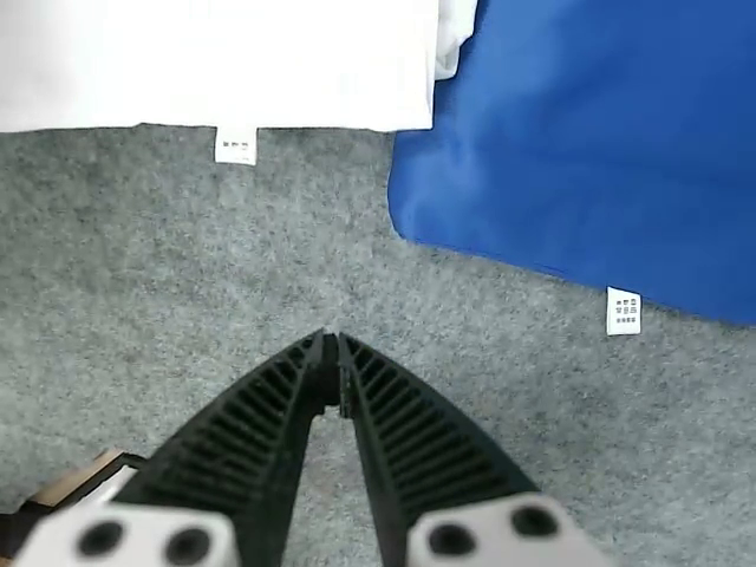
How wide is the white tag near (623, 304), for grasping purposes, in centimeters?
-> 1.2cm
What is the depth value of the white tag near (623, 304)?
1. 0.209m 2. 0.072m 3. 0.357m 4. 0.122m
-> 1. 0.209m
